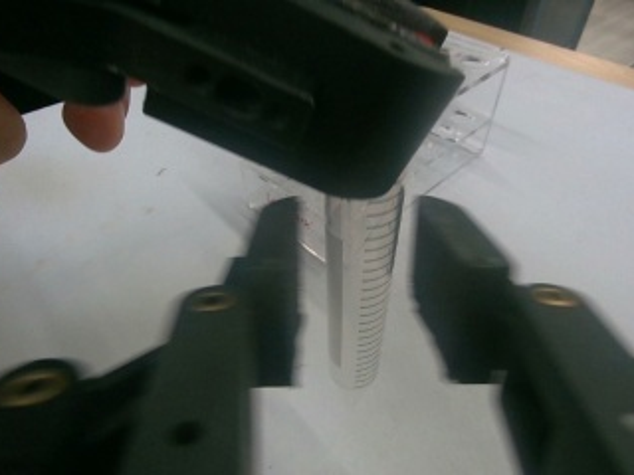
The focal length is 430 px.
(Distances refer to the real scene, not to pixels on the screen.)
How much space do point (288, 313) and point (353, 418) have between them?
122 millimetres

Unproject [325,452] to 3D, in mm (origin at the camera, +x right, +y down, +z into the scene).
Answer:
(4, 86, 171)

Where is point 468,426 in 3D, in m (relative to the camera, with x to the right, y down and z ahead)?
(0.063, 0.078, 0.176)

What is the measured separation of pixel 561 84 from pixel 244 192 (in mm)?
308

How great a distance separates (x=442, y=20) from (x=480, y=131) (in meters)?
0.30

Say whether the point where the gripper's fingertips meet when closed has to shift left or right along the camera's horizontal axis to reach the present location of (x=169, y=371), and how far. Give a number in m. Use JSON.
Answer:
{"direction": "left", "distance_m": 0.031}

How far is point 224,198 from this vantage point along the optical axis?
0.934 feet

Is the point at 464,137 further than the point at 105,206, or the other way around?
the point at 464,137

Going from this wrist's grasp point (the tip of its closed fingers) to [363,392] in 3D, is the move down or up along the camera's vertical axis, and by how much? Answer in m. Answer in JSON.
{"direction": "down", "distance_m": 0.062}

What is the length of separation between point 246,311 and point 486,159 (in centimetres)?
27.8

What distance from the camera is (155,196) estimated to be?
28.8 centimetres

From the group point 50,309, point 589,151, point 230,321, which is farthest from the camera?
point 589,151

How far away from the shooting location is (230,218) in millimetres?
271

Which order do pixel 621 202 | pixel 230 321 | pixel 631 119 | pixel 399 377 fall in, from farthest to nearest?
1. pixel 631 119
2. pixel 621 202
3. pixel 399 377
4. pixel 230 321

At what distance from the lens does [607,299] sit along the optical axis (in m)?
0.22

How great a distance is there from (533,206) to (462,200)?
0.146 ft

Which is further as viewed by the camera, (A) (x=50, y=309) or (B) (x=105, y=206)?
(B) (x=105, y=206)

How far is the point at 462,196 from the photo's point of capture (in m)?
0.28

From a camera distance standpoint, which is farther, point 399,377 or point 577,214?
point 577,214

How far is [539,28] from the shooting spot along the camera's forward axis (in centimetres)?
147.6

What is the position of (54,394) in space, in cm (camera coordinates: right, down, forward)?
(-3.5, 2.1, 5.8)

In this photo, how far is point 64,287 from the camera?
0.776 feet

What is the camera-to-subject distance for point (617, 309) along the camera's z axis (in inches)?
8.38

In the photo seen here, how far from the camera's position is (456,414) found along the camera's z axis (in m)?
0.18

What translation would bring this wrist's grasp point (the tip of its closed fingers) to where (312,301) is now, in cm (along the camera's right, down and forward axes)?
(-1.4, 2.7, 11.2)

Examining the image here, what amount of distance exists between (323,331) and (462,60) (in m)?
0.18

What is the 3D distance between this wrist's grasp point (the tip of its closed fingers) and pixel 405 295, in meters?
0.12
